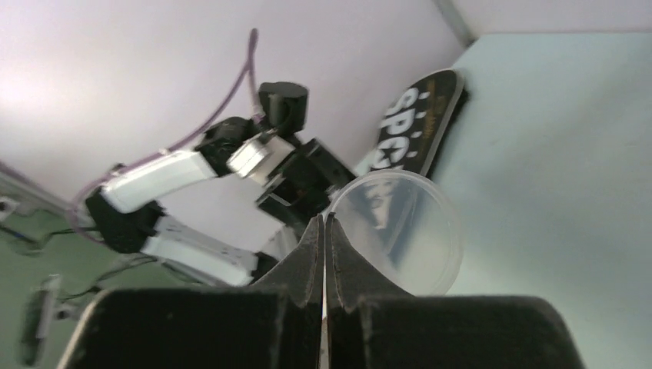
1. distance camera the spot at pixel (x=254, y=210)
[cm] Roughly is fine. Reply in plain English.
Maybe 96 centimeters.
2. Less than 26 centimeters between the lens and the spot at pixel (x=84, y=205)? Yes or no?
no
3. Does the spot at pixel (x=131, y=51) lie farther from the camera than the spot at pixel (x=226, y=211)? Yes or no?
no
4. how far the spot at pixel (x=84, y=205) from the spot at pixel (x=134, y=157)
[cm] Roughly is fine. Reply in plain English.
33 centimeters or so.
5. Assess if the spot at pixel (x=598, y=117) is at a larger distance from the camera than the spot at pixel (x=134, y=157). Yes or no?
no
6. What's the distance to the spot at pixel (x=58, y=215) from the camera position? [cm] Roughly is fine. Reply in plain English.
Roughly 82 centimeters from the viewpoint.
7. How far is the spot at pixel (x=226, y=211) away from the spot at pixel (x=598, y=117)? [cm] Roughly is fine. Reply in plain English.
Looks like 84 centimeters.
